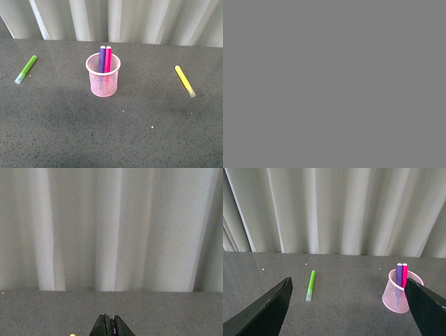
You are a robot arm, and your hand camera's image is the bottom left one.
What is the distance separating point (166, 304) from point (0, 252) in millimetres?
397

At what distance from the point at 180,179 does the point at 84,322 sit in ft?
1.124

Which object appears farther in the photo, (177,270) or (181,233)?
(177,270)

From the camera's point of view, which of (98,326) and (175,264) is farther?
(175,264)

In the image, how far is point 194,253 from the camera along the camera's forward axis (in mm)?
599

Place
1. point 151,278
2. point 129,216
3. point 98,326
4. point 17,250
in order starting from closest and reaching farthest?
1. point 98,326
2. point 129,216
3. point 17,250
4. point 151,278

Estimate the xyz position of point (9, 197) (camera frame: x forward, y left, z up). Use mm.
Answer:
(550, 220, 118)

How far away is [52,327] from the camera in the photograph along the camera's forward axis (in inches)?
20.07

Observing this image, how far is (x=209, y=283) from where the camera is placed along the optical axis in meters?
0.676

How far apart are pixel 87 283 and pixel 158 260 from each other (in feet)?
0.600

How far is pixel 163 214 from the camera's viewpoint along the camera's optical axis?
1.913ft

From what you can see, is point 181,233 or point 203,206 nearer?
point 203,206

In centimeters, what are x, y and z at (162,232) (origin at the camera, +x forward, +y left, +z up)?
(60.1, -11.2, 4.3)

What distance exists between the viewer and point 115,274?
614mm

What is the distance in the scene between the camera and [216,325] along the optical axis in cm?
54.7

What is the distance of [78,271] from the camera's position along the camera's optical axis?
648 millimetres

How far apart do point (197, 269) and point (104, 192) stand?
0.308 meters

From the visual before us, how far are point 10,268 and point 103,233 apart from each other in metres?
0.247

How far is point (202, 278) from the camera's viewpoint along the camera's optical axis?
0.680m

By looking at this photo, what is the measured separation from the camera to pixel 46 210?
53.3 centimetres

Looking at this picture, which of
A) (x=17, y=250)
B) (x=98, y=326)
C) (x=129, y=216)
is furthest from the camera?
(x=17, y=250)

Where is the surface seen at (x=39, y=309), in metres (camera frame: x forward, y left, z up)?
(0.560, 0.157, -0.125)

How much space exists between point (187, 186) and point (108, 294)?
28.8 centimetres
